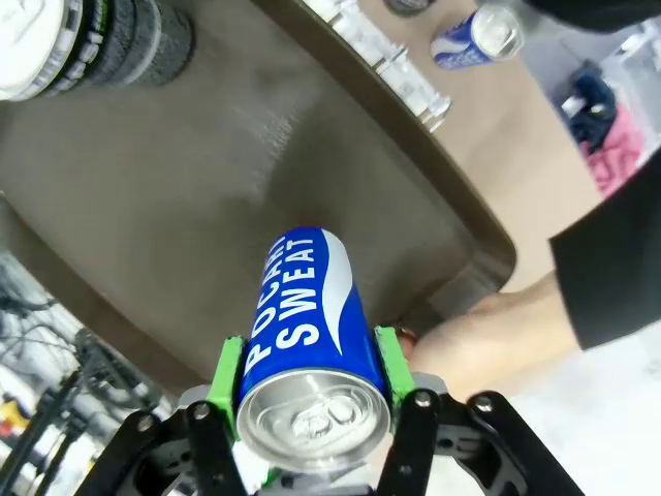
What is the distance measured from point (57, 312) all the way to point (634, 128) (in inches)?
75.83

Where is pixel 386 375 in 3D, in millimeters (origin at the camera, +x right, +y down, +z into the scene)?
(18, 39, 119)

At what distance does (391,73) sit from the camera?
38.5cm

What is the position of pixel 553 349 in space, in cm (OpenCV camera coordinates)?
(13.9, 5.8, 20.3)

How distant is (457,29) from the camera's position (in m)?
0.289

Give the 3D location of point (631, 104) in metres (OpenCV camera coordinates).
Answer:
(1.177, -0.595, 1.044)

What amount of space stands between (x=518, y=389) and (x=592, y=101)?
42.79 inches

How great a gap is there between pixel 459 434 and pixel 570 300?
5.91 inches

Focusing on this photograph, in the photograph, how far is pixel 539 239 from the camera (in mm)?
473

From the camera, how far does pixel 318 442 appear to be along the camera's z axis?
0.373ft

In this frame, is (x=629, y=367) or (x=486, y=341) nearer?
(x=486, y=341)

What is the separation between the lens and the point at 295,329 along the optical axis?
12.1cm

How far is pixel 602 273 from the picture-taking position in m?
0.179

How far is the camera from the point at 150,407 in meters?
0.725

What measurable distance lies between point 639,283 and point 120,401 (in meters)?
0.945

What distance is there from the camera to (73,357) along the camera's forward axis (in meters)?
0.707

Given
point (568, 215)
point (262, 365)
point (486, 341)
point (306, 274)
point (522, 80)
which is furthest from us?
point (568, 215)

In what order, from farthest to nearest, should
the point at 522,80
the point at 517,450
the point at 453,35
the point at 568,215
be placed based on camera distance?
the point at 568,215
the point at 522,80
the point at 453,35
the point at 517,450

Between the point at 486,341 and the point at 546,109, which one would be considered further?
the point at 546,109

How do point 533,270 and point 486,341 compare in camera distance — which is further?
point 533,270

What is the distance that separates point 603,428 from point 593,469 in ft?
0.612

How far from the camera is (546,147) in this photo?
423mm

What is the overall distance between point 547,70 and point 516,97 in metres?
1.091
